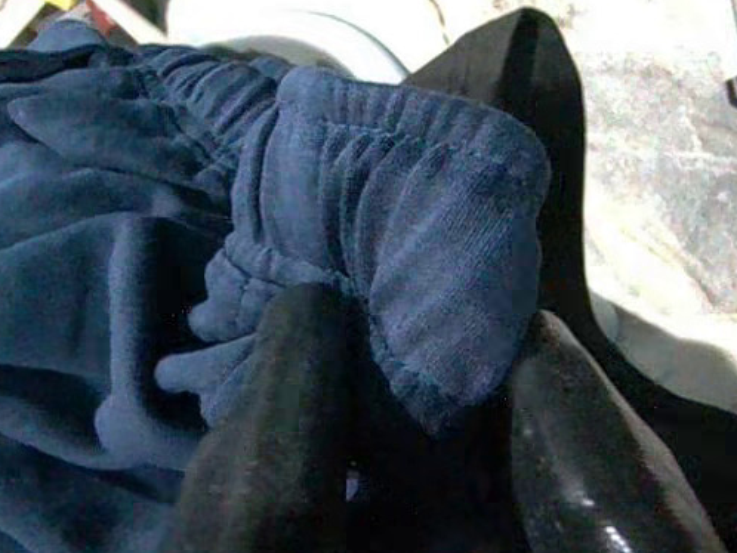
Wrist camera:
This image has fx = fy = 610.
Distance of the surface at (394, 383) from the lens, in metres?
Around 0.077 m
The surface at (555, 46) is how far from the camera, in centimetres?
Around 14.2 cm
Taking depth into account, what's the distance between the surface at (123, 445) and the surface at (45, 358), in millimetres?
Around 28 mm
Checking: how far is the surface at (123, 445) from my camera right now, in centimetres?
Around 12.4 cm
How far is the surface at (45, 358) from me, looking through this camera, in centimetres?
Around 13.2 cm
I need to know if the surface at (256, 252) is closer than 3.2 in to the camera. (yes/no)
No
